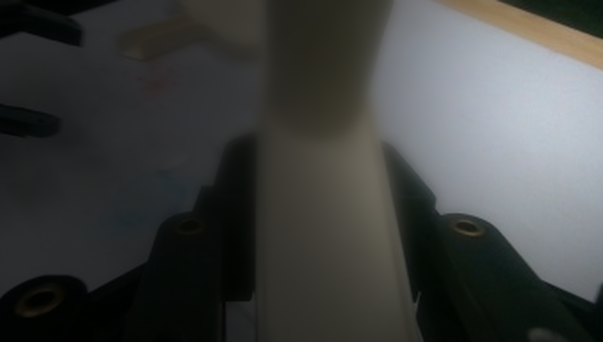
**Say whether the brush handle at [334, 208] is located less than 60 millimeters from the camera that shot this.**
no

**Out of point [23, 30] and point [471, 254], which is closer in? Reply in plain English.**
Between point [471, 254] and point [23, 30], the nearer to the camera turns out to be point [471, 254].

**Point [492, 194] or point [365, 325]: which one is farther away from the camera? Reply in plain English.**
Ranking point [492, 194] and point [365, 325] by depth, the farther comes out as point [492, 194].

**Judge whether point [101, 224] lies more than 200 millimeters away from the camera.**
yes

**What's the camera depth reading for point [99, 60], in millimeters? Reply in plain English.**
The distance between the lens and point [99, 60] is 362 millimeters.

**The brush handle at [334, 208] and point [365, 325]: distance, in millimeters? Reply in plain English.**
Measured point to point, the brush handle at [334, 208] and point [365, 325] are 23 millimeters apart.

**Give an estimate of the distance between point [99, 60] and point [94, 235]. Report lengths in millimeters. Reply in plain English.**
Going straight from point [99, 60] to point [94, 235] covers 205 millimeters.

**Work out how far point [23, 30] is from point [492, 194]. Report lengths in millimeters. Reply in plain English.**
Measured in 3D, the distance from point [23, 30] to point [492, 194] is 353 millimeters.

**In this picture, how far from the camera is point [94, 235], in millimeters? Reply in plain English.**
Point [94, 235] has a depth from the camera of 240 millimeters.

